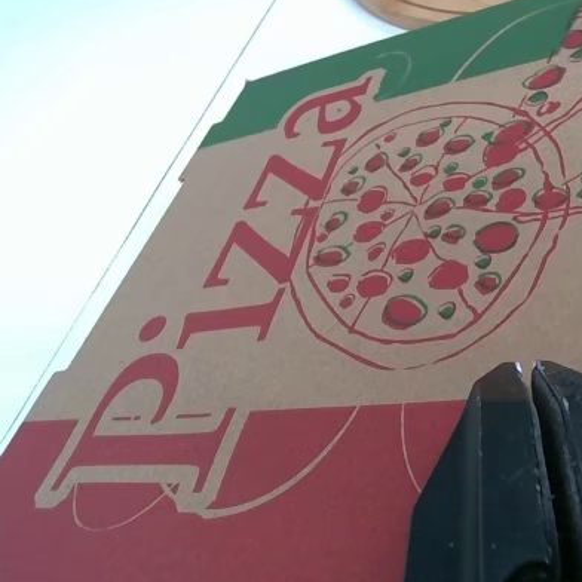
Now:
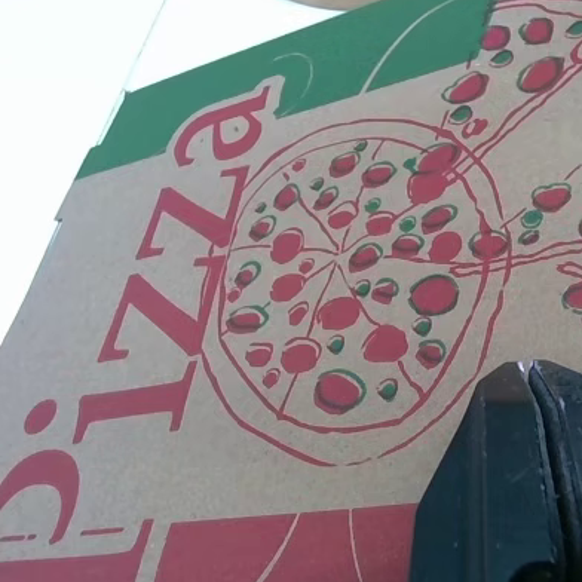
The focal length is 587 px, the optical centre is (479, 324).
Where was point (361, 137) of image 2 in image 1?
[447, 116]
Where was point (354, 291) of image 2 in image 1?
[426, 234]
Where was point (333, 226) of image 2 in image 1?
[414, 184]
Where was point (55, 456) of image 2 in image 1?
[161, 358]
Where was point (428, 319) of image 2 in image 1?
[488, 256]
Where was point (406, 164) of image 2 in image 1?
[484, 136]
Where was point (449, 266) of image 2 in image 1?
[512, 215]
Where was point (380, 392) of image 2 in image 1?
[440, 313]
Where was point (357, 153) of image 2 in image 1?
[441, 128]
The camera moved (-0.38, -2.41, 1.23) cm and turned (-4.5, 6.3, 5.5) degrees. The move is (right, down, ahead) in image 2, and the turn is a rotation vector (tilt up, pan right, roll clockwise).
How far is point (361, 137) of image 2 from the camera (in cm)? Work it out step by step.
Same point in image 1: (447, 116)
Lens distortion: small
With the camera's turn undone = (447, 116) rotated by (4.5, -6.3, -5.5) degrees = (356, 67)
Parallax in y = 67 - 137 = -70 px
Pixels from centre = 67 - 324 = -257 px
Depth = (focal length × move down - pixels from centre × move ahead) / parallax = (587 × (-2.41) - (-257) × 1.23) / (-70) = (-1414.67 - (-316.11)) / (-70) = -1098.56 / (-70) = 15.7 cm
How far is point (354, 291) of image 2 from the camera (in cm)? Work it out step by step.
Same point in image 1: (426, 234)
Lens distortion: small
With the camera's turn undone = (426, 234) rotated by (4.5, -6.3, -5.5) degrees = (348, 193)
Parallax in y = 193 - 291 = -98 px
Pixels from centre = 193 - 324 = -131 px
Depth = (focal length × move down - pixels from centre × move ahead) / parallax = (587 × (-2.41) - (-131) × 1.23) / (-98) = (-1414.67 - (-161.13)) / (-98) = -1253.54 / (-98) = 12.8 cm
